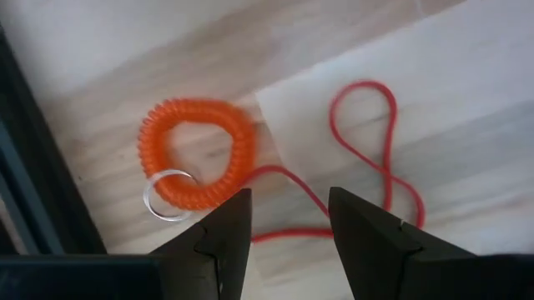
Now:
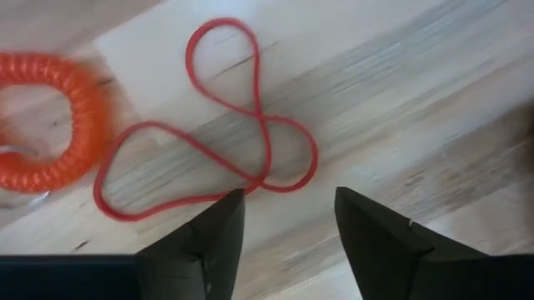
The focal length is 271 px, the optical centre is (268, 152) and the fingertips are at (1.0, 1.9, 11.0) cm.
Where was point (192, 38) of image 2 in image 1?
[337, 95]
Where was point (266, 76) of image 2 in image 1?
[397, 134]
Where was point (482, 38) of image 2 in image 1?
out of view
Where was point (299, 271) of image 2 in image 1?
out of view
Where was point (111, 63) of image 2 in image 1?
[263, 112]
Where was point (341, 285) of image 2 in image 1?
out of view
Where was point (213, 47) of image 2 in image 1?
[354, 103]
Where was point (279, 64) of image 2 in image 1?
[410, 125]
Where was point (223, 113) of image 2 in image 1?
[352, 163]
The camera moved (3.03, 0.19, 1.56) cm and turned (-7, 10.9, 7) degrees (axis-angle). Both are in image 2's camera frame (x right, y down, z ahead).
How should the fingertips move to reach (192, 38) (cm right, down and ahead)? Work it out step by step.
Same point in image 1: (337, 95)
Lens distortion: small
Corrected for the turn = (337, 95) rotated by (7, -10.9, -7) degrees = (276, 56)
Disparity in x = 276 - 192 = 84 px
Pixels from centre = 276 - 268 = 8 px
Depth = (focal length * move right - pixels from centre * move ahead) / disparity = (271 * 3.03 - 8 * 1.56) / 84 = (821.13 - 12.48) / 84 = 808.65 / 84 = 9.6 cm
Right of the camera = (x - centre x) * depth / focal length = (192 - 268) * 9.6 / 271 = -2.7 cm
Down from the camera = (y - centre y) * depth / focal length = (38 - 152) * 9.6 / 271 = -4.0 cm
Offset = (right, down, depth) - fingertips = (-2.7, -4.0, 9.6) - (1.0, 1.9, 11.0) = (-3.7, -5.9, -1.4) cm
Between the fingers? no
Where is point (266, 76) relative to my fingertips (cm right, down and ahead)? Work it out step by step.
Same point in image 1: (397, 134)
Lens distortion: small
Corrected for the turn = (397, 134) rotated by (7, -10.9, -7) degrees = (335, 91)
Disparity in x = 335 - 266 = 69 px
Pixels from centre = 335 - 268 = 67 px
Depth = (focal length * move right - pixels from centre * move ahead) / disparity = (271 * 3.03 - 67 * 1.56) / 69 = (821.13 - 104.52) / 69 = 716.61 / 69 = 10.4 cm
Right of the camera = (x - centre x) * depth / focal length = (266 - 268) * 10.4 / 271 = -0.1 cm
Down from the camera = (y - centre y) * depth / focal length = (76 - 152) * 10.4 / 271 = -2.9 cm
Offset = (right, down, depth) - fingertips = (-0.1, -2.9, 10.4) - (1.0, 1.9, 11.0) = (-1.1, -4.8, -0.6) cm
Between the fingers? no
